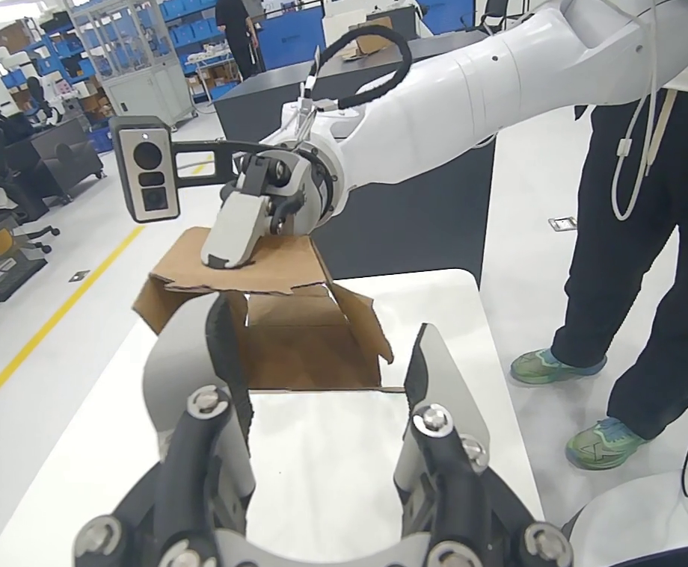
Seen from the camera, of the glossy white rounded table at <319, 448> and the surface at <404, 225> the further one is the surface at <404, 225>.
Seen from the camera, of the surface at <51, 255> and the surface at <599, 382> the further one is the surface at <51, 255>.
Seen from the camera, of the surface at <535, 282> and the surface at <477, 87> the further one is the surface at <535, 282>.
